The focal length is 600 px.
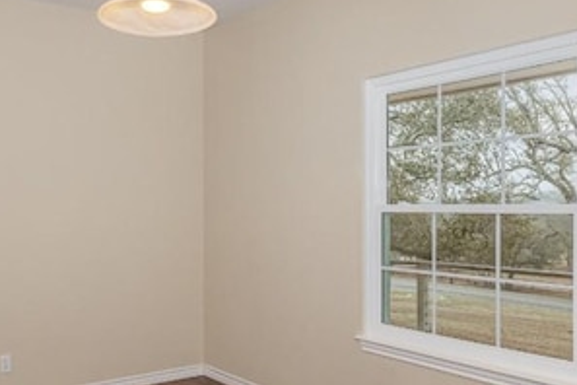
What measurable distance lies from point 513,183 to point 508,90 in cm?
45

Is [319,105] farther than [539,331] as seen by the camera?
Yes

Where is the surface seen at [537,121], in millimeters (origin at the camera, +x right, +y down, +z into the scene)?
(1102, -320, 3010)

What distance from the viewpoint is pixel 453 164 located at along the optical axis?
11.0ft

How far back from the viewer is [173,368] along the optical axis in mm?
4610

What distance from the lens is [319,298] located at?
3.86 meters

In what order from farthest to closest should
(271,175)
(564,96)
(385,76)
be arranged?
(271,175)
(385,76)
(564,96)

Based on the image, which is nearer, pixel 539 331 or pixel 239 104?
pixel 539 331

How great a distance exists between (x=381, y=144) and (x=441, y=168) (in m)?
0.39

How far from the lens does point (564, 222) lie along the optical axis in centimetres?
292

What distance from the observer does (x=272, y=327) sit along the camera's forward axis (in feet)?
13.7

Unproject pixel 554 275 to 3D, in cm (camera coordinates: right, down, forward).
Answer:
(116, 38, 294)

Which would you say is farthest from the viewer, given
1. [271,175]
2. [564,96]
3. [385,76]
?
[271,175]

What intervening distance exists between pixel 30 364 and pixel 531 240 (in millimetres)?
3115

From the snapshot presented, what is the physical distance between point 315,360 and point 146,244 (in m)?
1.54

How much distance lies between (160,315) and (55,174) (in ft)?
4.55

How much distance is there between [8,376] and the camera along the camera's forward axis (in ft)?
12.1

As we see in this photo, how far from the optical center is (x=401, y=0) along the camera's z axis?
3.46 meters

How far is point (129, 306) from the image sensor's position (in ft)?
14.3

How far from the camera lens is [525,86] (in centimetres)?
306

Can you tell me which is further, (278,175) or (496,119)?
(278,175)

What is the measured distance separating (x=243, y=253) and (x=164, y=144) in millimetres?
1052

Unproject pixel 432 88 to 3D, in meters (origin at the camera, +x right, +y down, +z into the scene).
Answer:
(0.74, -0.55, 3.42)
